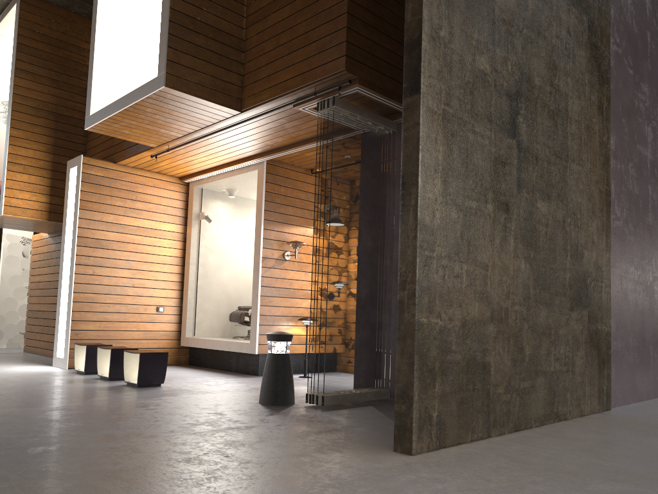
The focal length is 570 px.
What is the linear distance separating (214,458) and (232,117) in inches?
167

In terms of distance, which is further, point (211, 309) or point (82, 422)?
point (211, 309)

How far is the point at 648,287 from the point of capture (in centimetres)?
697

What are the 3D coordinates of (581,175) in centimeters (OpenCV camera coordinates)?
(245, -97, 552)

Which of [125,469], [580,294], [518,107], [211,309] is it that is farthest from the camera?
[211,309]

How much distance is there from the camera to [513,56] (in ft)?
15.2

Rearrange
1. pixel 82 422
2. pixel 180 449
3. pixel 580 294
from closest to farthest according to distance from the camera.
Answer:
pixel 180 449, pixel 82 422, pixel 580 294

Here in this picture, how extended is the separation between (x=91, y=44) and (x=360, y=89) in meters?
3.87

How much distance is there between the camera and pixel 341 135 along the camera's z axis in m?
5.59

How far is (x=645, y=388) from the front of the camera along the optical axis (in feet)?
22.3

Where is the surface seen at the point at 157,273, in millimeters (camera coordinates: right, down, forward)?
(-2717, -28, 9030)

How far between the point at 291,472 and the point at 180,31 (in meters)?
4.63

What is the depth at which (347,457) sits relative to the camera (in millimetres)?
3449

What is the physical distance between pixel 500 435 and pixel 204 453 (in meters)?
2.23

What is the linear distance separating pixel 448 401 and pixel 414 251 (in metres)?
1.05

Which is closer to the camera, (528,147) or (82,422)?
(82,422)

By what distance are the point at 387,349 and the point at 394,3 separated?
3.49 meters

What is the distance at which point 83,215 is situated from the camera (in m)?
8.24

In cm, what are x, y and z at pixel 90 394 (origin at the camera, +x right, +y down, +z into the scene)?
(-238, 119, 568)

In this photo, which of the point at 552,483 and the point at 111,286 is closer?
the point at 552,483

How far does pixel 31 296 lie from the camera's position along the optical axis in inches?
429

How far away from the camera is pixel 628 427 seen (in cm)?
488

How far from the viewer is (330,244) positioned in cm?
544
